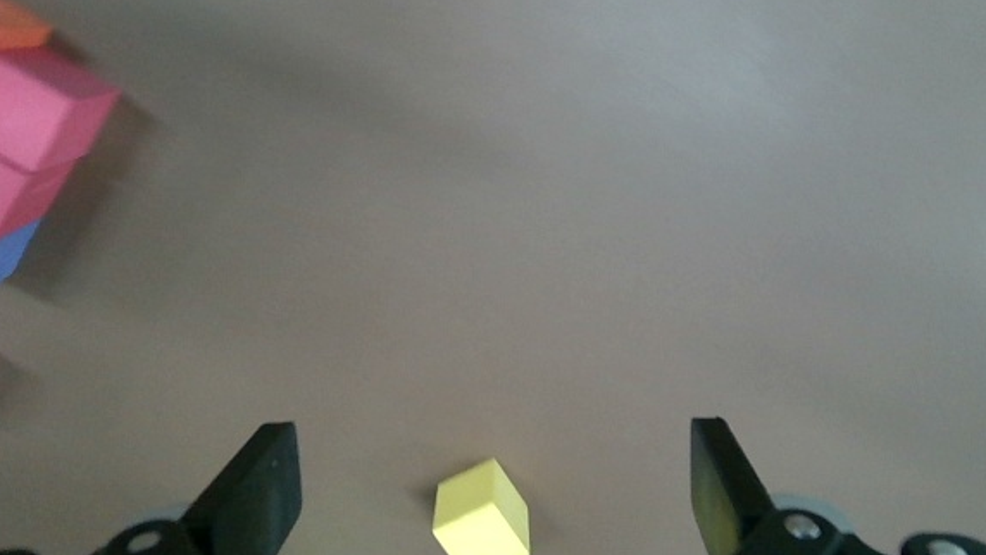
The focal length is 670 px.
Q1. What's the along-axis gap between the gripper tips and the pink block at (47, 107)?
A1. 28.9cm

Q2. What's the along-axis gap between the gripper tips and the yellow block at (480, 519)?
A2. 36.1cm

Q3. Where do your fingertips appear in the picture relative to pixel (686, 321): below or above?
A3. Below

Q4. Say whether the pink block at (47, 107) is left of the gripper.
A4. Yes

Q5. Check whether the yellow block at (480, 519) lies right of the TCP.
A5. No

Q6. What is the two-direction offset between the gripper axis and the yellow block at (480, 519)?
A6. Left: 3.6cm; down: 26.1cm

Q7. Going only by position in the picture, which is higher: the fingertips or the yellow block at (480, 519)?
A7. The fingertips

